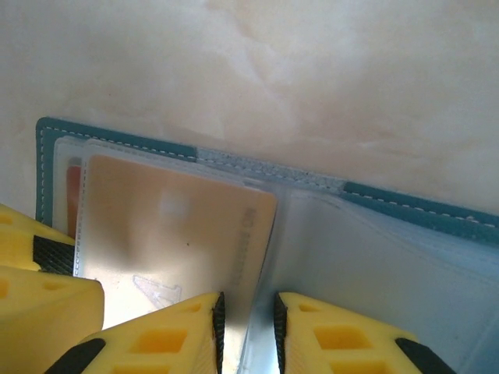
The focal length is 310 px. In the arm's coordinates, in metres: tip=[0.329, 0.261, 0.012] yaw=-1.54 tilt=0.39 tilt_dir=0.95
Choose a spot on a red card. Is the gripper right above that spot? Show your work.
Red card: at (72, 195)
Going straight down, the gripper lands at: (251, 306)
Error right in the image ≈ -0.061 m
Error up in the image ≈ 0.031 m
Image right, in the arm's axes = (cos(yaw), sin(yaw)) = (cos(-1.54), sin(-1.54)) = (0.031, -1.000)
Image up, in the arm's axes = (-sin(yaw), cos(yaw)) = (1.000, 0.031)
Move = error right · image right + error up · image up = -0.061 · (0.031, -1.000) + 0.031 · (1.000, 0.031) = (0.029, 0.062) m
Target = tip + move = (0.329, 0.261) + (0.029, 0.062) = (0.358, 0.323) m
Length of the move = √(0.029² + 0.062²) = 0.068 m
Lined up (within 0.02 m)? 0.068 ≥ 0.02, so no
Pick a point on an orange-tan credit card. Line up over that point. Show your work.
Orange-tan credit card: at (171, 226)
Going straight down, the gripper lands at: (251, 306)
Error right in the image ≈ -0.023 m
Error up in the image ≈ 0.025 m
Image right, in the arm's axes = (cos(yaw), sin(yaw)) = (cos(-1.54), sin(-1.54)) = (0.031, -1.000)
Image up, in the arm's axes = (-sin(yaw), cos(yaw)) = (1.000, 0.031)
Move = error right · image right + error up · image up = -0.023 · (0.031, -1.000) + 0.025 · (1.000, 0.031) = (0.024, 0.024) m
Target = tip + move = (0.329, 0.261) + (0.024, 0.024) = (0.353, 0.285) m
Length of the move = √(0.024² + 0.024²) = 0.034 m
Lined up to begin with (within 0.02 m)? 0.034 ≥ 0.02, so no
